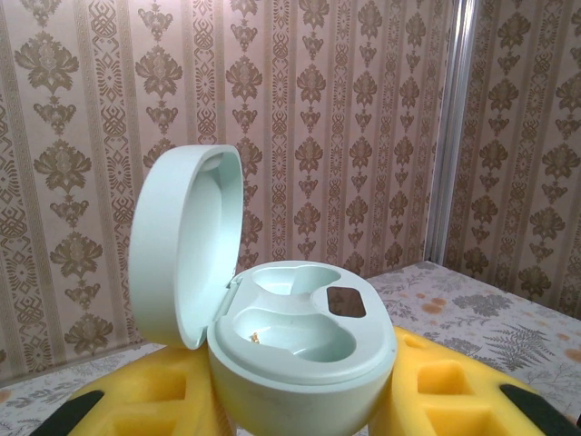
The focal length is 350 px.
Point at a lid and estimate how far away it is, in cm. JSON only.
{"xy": [184, 186], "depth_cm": 5.9}
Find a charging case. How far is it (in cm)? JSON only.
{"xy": [300, 333], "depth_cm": 7.7}
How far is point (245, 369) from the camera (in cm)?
6.2
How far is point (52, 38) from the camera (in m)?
0.46
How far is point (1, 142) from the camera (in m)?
0.46
